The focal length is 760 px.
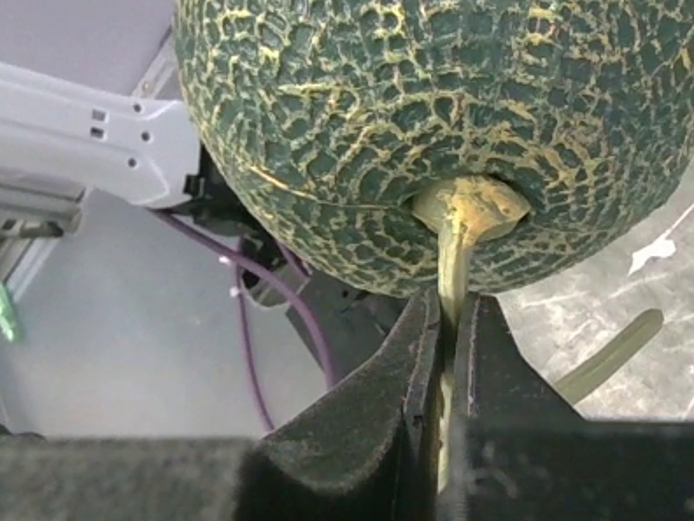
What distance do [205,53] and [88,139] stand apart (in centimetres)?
36.7

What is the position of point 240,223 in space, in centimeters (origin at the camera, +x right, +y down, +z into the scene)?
(-7.2, -2.7, 55.9)

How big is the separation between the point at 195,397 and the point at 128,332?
123mm

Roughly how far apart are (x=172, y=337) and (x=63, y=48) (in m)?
0.302

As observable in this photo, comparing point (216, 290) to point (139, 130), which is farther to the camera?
point (216, 290)

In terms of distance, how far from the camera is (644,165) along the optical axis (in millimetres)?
130

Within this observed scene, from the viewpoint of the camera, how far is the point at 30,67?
2.578ft

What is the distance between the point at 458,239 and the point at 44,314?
0.846 m

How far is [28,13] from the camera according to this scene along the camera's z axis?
74.7cm

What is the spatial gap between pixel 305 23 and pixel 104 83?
775 mm

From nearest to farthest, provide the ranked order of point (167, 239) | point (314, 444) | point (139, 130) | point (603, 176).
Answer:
point (314, 444), point (603, 176), point (139, 130), point (167, 239)

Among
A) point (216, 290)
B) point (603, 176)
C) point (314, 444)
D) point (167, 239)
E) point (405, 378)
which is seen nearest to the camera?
point (314, 444)

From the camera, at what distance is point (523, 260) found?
0.489 ft

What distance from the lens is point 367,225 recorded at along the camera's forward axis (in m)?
0.140

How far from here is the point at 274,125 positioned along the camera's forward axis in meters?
0.127

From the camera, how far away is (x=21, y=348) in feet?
3.030

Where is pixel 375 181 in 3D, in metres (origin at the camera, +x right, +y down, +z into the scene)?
(0.005, -0.013, 0.129)

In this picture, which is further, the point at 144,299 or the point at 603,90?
the point at 144,299

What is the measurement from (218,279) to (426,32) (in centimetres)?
62.2

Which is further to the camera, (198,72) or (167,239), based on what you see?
(167,239)

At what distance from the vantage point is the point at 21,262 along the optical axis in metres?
0.948

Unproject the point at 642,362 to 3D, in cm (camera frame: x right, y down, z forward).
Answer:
(18.0, 6.3, 44.7)

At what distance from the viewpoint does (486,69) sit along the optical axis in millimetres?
111
